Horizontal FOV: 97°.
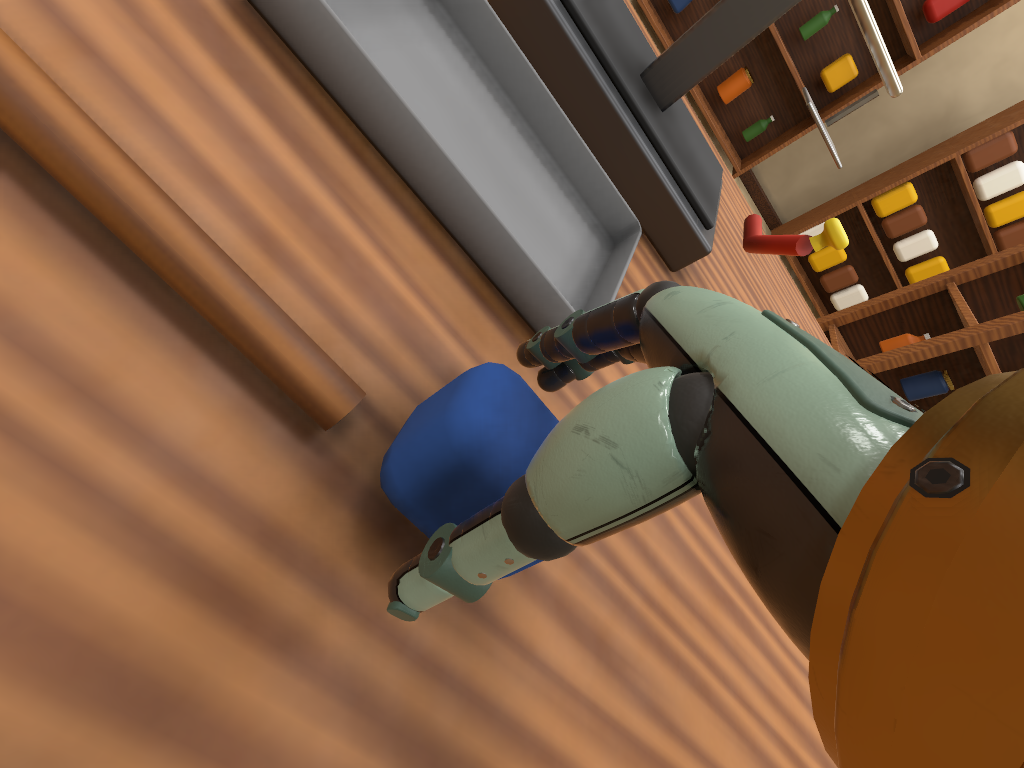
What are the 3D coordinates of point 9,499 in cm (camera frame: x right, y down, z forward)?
(-11.0, 2.5, 9.9)

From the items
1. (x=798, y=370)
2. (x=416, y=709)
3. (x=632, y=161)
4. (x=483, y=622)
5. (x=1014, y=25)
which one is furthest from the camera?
(x=1014, y=25)

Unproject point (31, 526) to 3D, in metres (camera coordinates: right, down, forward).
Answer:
(-0.107, 0.032, 0.100)

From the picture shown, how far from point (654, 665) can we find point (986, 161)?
5.472 m

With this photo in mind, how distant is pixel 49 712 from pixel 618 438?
0.424 ft

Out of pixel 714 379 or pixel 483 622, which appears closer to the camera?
pixel 714 379

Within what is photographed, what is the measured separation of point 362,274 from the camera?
0.181 m

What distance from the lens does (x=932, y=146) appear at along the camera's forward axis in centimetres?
424.2

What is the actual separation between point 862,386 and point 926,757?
0.043 meters

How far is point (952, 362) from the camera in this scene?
2339 mm

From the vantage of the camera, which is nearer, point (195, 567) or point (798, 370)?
point (798, 370)

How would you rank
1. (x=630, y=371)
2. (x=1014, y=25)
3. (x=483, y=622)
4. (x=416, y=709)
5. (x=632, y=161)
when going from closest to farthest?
1. (x=416, y=709)
2. (x=483, y=622)
3. (x=630, y=371)
4. (x=632, y=161)
5. (x=1014, y=25)

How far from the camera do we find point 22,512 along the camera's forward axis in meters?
0.099

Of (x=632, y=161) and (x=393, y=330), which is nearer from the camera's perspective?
(x=393, y=330)

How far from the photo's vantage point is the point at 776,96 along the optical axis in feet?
13.552

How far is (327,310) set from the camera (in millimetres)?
166

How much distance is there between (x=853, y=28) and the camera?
12.060ft

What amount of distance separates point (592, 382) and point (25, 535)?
0.232 meters

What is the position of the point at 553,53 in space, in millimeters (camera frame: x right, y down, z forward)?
(31, -246, 334)

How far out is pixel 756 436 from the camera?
6.1 centimetres

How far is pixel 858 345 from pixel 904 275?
3.253 metres

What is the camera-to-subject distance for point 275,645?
12.3cm

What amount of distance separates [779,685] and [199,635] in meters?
0.352
